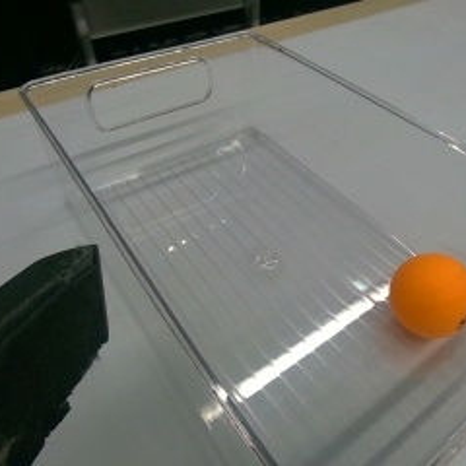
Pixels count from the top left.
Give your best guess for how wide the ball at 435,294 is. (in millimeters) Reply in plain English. From the image, the width of the ball at 435,294 is estimated at 38 mm.
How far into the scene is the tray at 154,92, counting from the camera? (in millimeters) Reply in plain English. The range from the camera to the tray at 154,92 is 397 mm.
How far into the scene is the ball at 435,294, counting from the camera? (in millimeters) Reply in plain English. The estimated depth of the ball at 435,294 from the camera is 188 mm.
